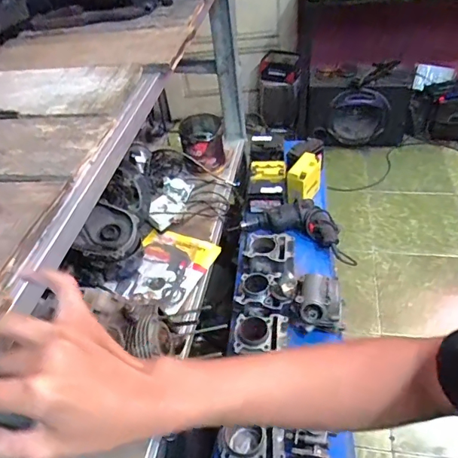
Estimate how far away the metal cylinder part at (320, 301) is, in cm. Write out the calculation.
Edge pixels: (317, 274), (317, 328)
Actual span ≈ 12.9 cm
Apparent span = 328 - 274 = 54 px
Focal length ≈ 440 px
Depth = focal length * actual span / apparent span = 440 * 12.9 / 54 = 105.1 cm
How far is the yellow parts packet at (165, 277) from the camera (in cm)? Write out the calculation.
Edge pixels: (197, 238), (166, 313)
Actual span ≈ 22.6 cm
Apparent span = sqrt((197 - 166)^2 + (313 - 238)^2) = 81 px
Depth = focal length * actual span / apparent span = 440 * 22.6 / 81 = 122.8 cm
